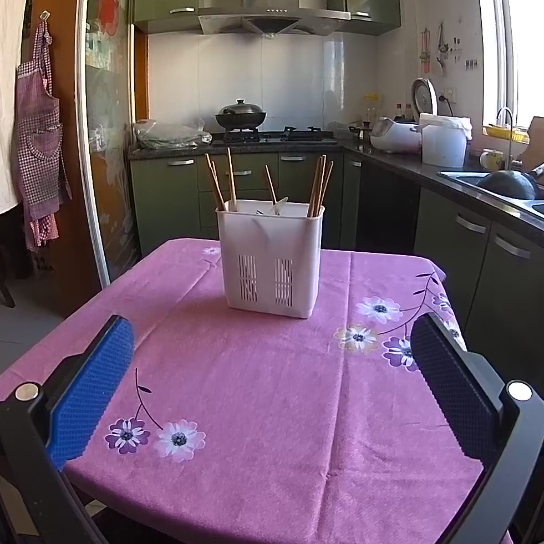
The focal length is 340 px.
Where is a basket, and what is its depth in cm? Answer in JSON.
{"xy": [269, 254], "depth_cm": 46.8}
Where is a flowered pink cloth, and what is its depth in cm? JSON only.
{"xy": [288, 447], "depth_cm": 28.2}
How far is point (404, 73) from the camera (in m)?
2.012
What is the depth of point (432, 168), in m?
1.270
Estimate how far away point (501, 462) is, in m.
0.043
